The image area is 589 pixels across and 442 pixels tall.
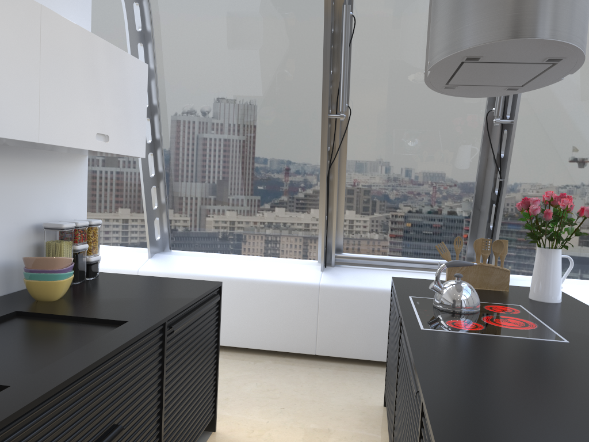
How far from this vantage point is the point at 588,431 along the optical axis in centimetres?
123

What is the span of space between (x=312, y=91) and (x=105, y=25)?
1780 millimetres

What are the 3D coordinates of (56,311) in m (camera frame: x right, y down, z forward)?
(-0.96, 0.36, 2.05)

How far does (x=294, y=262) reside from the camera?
14.8 feet

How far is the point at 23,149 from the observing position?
2.36m

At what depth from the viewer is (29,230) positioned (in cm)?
243

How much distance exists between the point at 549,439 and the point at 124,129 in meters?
2.25

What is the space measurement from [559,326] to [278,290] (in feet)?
7.55

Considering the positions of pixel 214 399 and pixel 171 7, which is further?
pixel 171 7

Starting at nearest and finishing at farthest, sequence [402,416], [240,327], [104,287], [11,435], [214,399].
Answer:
[11,435] < [402,416] < [104,287] < [214,399] < [240,327]

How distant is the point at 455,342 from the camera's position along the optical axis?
1.91 meters

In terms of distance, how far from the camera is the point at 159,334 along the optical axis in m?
2.02

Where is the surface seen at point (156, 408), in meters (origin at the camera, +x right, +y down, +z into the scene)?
(-0.55, 0.75, 2.04)

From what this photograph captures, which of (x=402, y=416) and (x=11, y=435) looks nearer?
(x=11, y=435)

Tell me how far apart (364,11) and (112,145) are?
7.53ft

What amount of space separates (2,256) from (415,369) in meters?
1.83

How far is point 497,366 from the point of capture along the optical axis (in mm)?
1661

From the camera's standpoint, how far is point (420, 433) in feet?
4.63

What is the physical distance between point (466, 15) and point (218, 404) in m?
2.60

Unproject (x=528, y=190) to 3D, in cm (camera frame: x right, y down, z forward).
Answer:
(188, -25, 409)

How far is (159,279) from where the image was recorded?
2791 mm

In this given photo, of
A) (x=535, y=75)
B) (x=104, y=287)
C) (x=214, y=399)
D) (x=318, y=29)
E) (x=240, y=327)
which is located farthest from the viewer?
(x=240, y=327)

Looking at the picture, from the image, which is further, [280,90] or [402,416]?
[280,90]
